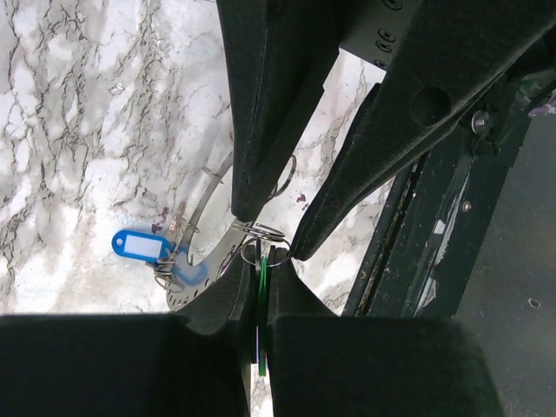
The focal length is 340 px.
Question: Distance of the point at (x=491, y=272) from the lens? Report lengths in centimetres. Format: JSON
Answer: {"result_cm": 43.2}

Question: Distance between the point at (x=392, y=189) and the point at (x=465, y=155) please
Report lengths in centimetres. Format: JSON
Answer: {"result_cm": 10.7}

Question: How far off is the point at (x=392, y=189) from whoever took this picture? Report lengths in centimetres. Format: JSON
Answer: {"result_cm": 36.8}

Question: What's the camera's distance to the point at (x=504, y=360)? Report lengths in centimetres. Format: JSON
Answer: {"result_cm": 46.2}

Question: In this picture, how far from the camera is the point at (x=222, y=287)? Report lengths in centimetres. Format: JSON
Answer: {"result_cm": 9.6}

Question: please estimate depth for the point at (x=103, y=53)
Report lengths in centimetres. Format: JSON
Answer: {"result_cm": 26.1}

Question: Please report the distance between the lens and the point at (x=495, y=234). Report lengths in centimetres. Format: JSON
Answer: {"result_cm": 42.6}

